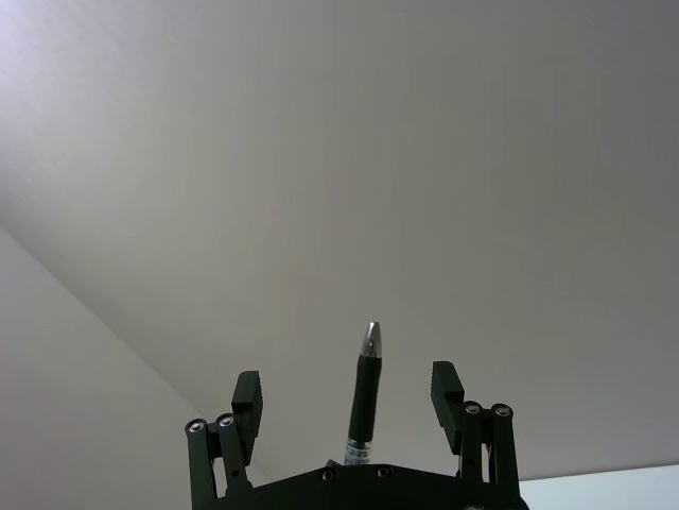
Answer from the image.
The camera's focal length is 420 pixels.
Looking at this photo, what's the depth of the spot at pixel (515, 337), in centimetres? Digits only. 36.2
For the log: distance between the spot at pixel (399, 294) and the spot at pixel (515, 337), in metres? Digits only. 0.108
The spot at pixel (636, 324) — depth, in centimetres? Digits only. 30.2
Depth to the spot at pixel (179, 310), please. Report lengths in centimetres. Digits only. 64.1
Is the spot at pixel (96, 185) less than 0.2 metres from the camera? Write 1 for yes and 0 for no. 0
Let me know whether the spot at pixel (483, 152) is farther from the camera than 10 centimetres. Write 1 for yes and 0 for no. 1
